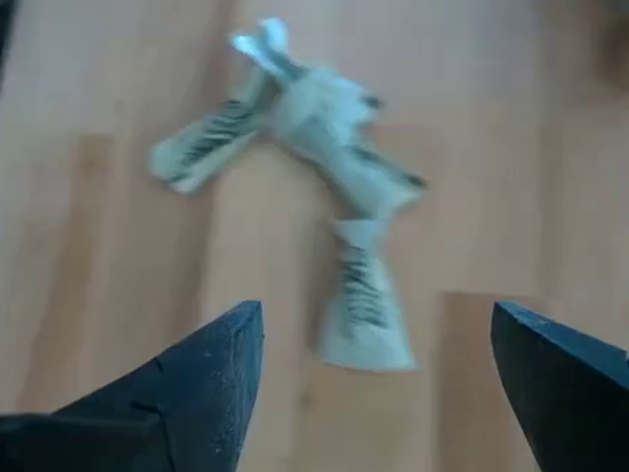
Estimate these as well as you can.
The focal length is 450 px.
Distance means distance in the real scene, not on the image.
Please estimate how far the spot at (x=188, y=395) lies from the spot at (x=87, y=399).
1.3 centimetres
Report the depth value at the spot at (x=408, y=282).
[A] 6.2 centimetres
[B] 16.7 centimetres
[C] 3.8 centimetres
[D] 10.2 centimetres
B
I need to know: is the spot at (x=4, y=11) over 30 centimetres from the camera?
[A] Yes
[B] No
B
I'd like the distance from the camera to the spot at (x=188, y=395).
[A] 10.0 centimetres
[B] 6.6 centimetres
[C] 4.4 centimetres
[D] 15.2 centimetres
B
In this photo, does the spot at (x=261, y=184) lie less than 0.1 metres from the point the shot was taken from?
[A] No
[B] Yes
A
